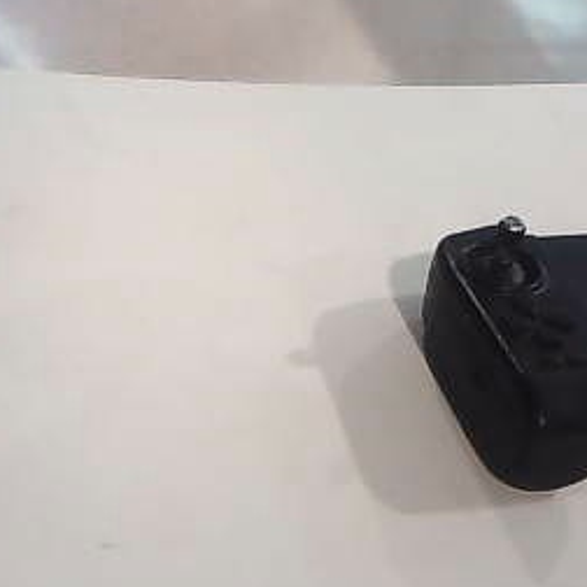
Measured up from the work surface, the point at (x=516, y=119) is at 0 mm.
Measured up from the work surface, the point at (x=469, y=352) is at 28 mm.
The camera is 269 mm above the work surface.
